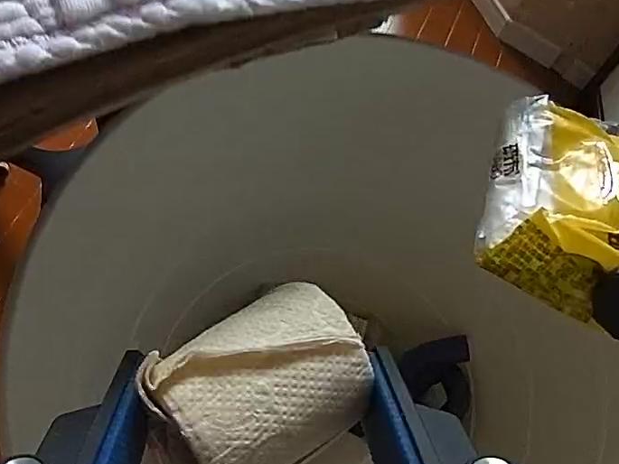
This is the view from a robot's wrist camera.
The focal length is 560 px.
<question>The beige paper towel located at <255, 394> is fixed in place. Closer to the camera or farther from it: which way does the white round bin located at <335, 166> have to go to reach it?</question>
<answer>Closer.</answer>
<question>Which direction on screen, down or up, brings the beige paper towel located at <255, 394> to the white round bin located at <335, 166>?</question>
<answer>Up.</answer>
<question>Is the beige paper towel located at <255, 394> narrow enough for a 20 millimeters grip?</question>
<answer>No.</answer>
